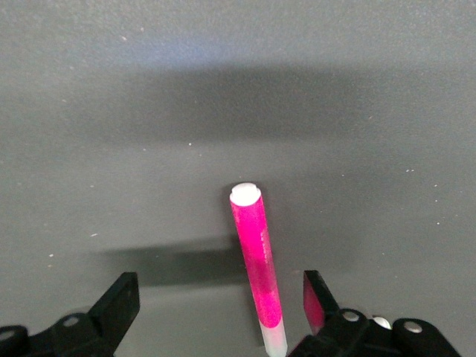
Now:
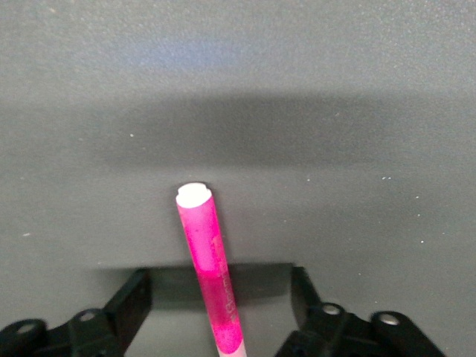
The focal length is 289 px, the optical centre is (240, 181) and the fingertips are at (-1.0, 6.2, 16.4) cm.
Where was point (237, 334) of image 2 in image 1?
[277, 309]
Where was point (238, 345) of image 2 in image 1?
[278, 321]
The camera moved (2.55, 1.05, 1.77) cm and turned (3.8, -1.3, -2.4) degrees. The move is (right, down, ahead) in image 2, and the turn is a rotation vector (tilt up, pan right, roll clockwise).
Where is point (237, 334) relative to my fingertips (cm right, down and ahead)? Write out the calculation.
In image 1: (277, 309)
Lens distortion: small
Corrected for the turn = (277, 309) rotated by (-3.8, 1.3, 2.4) degrees = (279, 335)
Shift in x = 279 - 237 = 42 px
Pixels from centre = 279 - 240 = 39 px
Depth = (focal length · move right - pixels from centre · move ahead) / shift = (289 · 2.55 - 39 · 1.77) / 42 = (736.95 - 69.03) / 42 = 667.92 / 42 = 15.9 cm
Right of the camera = (x - centre x) · depth / focal length = (237 - 240) · 15.9 / 289 = -0.2 cm
Down from the camera = (y - centre y) · depth / focal length = (334 - 181) · 15.9 / 289 = 8.4 cm
From the fingertips = (right, down, depth) - fingertips = (-0.2, 8.4, 15.9) - (-1.0, 6.2, 16.4) = (0.8, 2.2, -0.5) cm
Between the fingers? no
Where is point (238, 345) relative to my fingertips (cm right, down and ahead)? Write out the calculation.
In image 1: (278, 321)
Lens distortion: small
Corrected for the turn = (278, 321) rotated by (-3.8, 1.3, 2.4) degrees = (280, 348)
Shift in x = 280 - 238 = 42 px
Pixels from centre = 280 - 240 = 40 px
Depth = (focal length · move right - pixels from centre · move ahead) / shift = (289 · 2.55 - 40 · 1.77) / 42 = (736.95 - 70.8) / 42 = 666.15 / 42 = 15.9 cm
Right of the camera = (x - centre x) · depth / focal length = (238 - 240) · 15.9 / 289 = -0.1 cm
Down from the camera = (y - centre y) · depth / focal length = (345 - 181) · 15.9 / 289 = 9.0 cm
From the fingertips = (right, down, depth) - fingertips = (-0.1, 9.0, 15.9) - (-1.0, 6.2, 16.4) = (0.9, 2.8, -0.5) cm
Between the fingers? no
